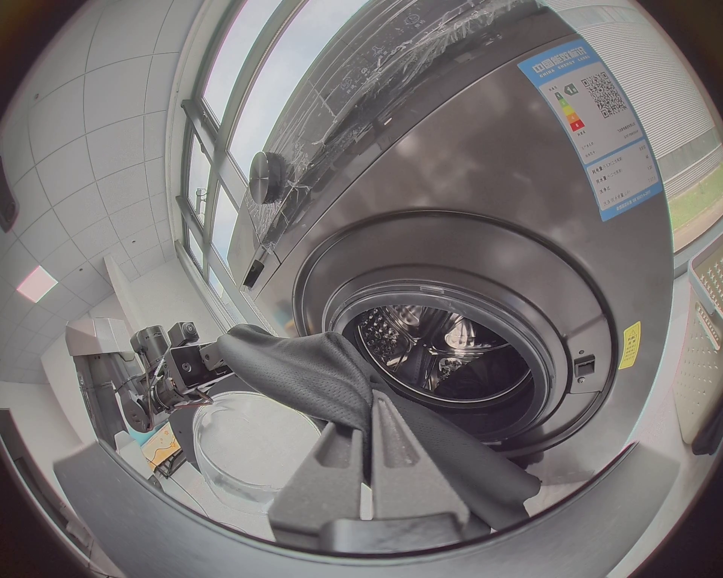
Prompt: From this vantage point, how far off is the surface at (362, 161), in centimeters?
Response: 13.6

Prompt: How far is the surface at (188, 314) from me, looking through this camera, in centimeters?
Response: 280.9

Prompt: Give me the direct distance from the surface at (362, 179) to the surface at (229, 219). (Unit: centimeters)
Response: 207.0

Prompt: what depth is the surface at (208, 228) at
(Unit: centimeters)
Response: 200.9

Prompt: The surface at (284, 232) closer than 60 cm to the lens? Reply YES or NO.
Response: YES.

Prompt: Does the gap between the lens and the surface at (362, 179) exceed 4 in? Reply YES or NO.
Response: YES.

